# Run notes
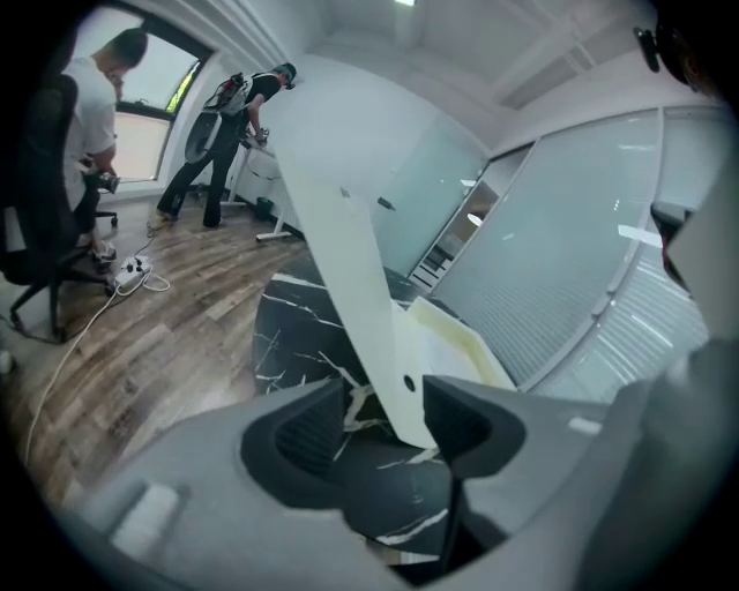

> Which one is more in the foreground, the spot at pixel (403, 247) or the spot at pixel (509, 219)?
spot at pixel (509, 219)
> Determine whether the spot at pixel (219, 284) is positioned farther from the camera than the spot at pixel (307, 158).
nope
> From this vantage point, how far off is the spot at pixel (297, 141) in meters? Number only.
1.65
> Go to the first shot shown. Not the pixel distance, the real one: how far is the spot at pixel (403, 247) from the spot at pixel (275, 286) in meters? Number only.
2.02
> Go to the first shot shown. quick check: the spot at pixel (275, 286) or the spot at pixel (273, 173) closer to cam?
spot at pixel (275, 286)
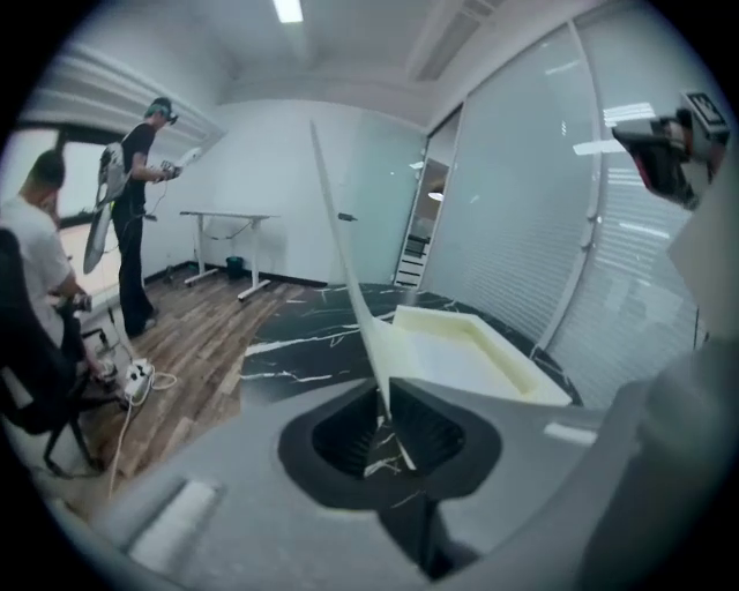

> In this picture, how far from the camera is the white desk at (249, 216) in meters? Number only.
1.28
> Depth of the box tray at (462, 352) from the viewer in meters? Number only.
0.35
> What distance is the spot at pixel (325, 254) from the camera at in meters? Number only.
2.11
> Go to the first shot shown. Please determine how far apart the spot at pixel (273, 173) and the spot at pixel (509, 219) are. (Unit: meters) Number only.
2.66
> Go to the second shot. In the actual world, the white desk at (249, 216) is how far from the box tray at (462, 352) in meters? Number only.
1.79
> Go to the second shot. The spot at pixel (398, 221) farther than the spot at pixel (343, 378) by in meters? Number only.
1.79
